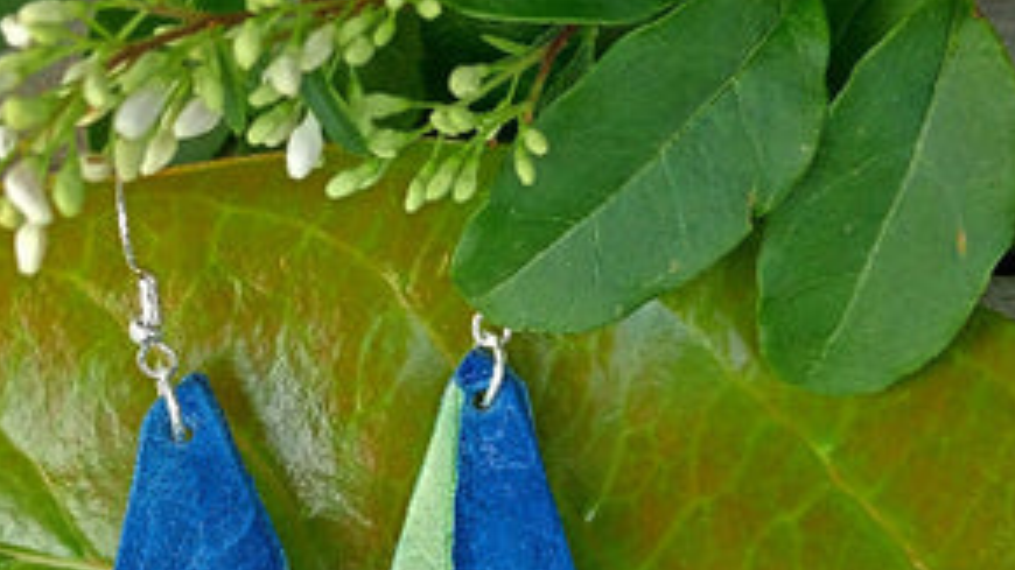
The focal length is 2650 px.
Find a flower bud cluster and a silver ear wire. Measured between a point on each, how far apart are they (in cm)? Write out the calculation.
Flower bud cluster: at (166, 78), depth ≈ 16.3 cm
Silver ear wire: at (148, 319), depth ≈ 19.7 cm
Gap across the image ≈ 1.4 cm
Depth gap = 19.7 - 16.3 = 3.4 cm
Total distance = sqrt(gap across the image^2 + depth gap^2) = sqrt(1.4^2 + 3.4^2) = 3.7 cm
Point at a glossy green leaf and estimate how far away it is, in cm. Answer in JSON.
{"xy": [897, 208], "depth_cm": 18.2}
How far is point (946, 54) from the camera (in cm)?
18.1
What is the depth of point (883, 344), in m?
0.185
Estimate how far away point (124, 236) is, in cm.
19.6
